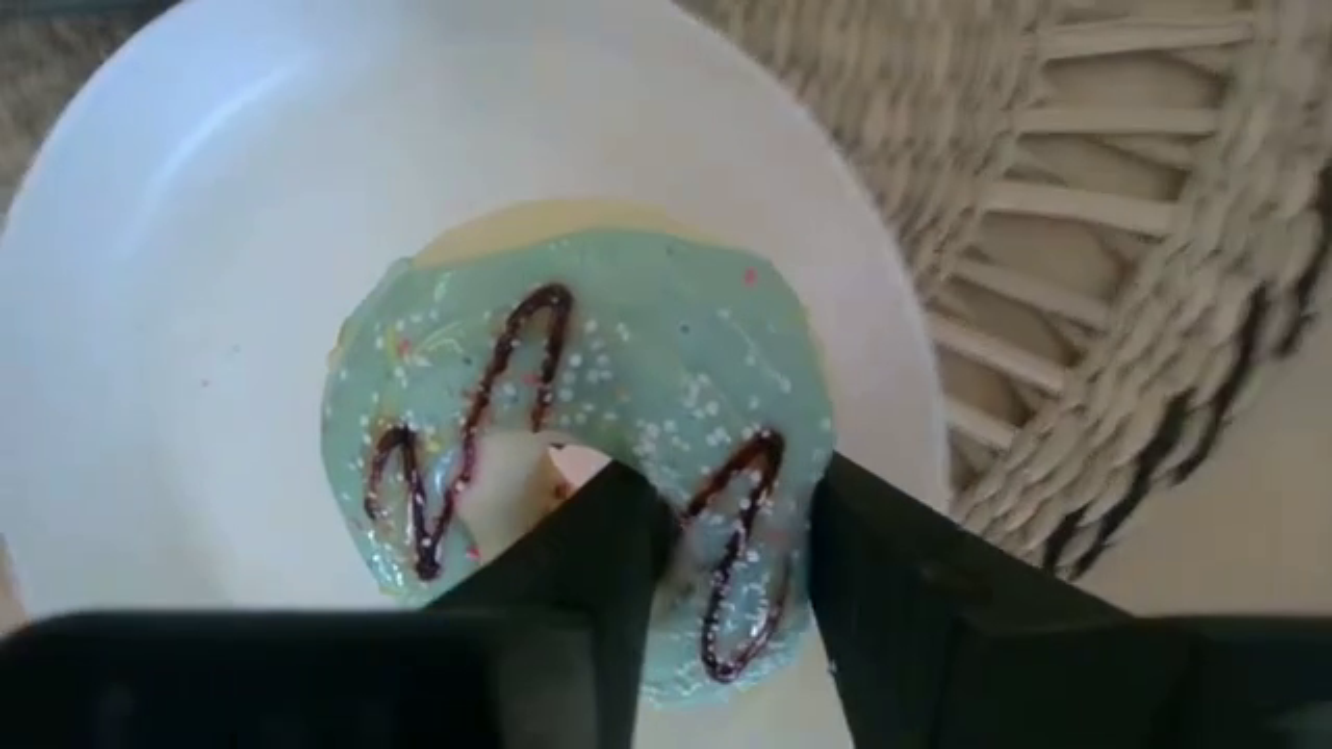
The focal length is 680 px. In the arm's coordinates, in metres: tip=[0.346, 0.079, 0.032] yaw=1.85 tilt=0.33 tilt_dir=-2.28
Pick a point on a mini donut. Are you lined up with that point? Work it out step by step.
Mini donut: pixel (575, 325)
Where the gripper would land: (728, 486)
Gap right in the image ≈ -0.018 m
Gap up in the image ≈ 0.027 m
Image right, in the arm's axes = (cos(yaw), sin(yaw)) = (cos(1.85), sin(1.85)) = (-0.276, 0.961)
Image up, in the arm's axes = (-sin(yaw), cos(yaw)) = (-0.961, -0.276)
Move = gap right · image right + gap up · image up = -0.018 · (-0.276, 0.961) + 0.027 · (-0.961, -0.276) = (-0.021, -0.025) m
Goal = tip + move = (0.346, 0.079) + (-0.021, -0.025) = (0.325, 0.054) m
Distance to move = √((-0.021)² + (-0.025)²) = 0.033 m
Lined up (within 0.02 m)? 0.033 ≥ 0.02, so no
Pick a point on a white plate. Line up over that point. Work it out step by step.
White plate: pixel (294, 132)
Where the gripper would land: (728, 486)
Gap right in the image ≈ -0.096 m
Gap up in the image ≈ 0.066 m
Image right, in the arm's axes = (cos(yaw), sin(yaw)) = (cos(1.85), sin(1.85)) = (-0.276, 0.961)
Image up, in the arm's axes = (-sin(yaw), cos(yaw)) = (-0.961, -0.276)
Move = gap right · image right + gap up · image up = -0.096 · (-0.276, 0.961) + 0.066 · (-0.961, -0.276) = (-0.037, -0.110) m
Goal = tip + move = (0.346, 0.079) + (-0.037, -0.110) = (0.309, -0.031) m
Distance to move = √((-0.037)² + (-0.110)²) = 0.116 m
Lined up before the move (within 0.02 m)? 0.116 ≥ 0.02, so no
